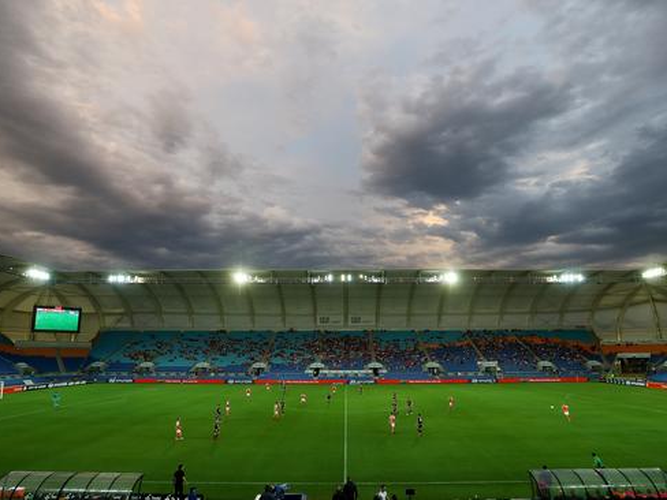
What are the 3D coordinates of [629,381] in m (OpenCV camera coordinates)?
(40.00, 17.85, 57.02)

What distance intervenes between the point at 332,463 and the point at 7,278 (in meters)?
59.8

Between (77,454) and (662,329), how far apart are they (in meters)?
77.9

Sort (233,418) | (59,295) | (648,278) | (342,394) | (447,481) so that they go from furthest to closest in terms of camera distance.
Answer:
(59,295)
(648,278)
(342,394)
(233,418)
(447,481)

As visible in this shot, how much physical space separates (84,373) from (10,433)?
4621 cm

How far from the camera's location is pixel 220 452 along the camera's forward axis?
22.1 m

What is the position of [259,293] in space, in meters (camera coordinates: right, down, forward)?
(-12.03, 7.05, 70.61)

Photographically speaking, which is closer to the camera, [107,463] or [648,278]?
[107,463]

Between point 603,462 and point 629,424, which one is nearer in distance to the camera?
point 603,462

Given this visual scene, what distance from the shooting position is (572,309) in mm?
72020

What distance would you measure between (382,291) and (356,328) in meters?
9.81

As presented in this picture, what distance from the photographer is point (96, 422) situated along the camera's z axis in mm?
30767

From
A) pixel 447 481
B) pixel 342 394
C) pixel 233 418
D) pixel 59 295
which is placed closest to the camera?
pixel 447 481

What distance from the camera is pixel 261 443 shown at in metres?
24.1

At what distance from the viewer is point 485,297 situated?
7003 cm

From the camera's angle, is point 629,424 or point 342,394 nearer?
point 629,424

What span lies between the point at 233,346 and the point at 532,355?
49.1 metres

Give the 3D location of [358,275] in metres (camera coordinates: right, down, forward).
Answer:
(3.90, 3.88, 65.34)

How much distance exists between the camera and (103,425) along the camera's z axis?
29670 millimetres

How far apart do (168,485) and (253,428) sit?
11.5m

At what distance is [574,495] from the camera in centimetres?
1183

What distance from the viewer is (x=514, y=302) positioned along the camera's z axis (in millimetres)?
70920

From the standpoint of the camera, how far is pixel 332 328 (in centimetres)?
7559
